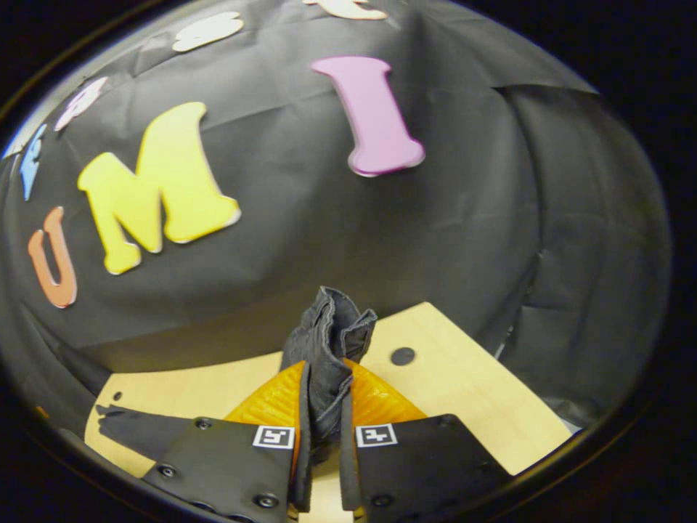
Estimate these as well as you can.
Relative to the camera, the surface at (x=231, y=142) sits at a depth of 328 mm.
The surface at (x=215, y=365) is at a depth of 476 mm.
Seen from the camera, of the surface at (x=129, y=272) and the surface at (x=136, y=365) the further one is the surface at (x=136, y=365).
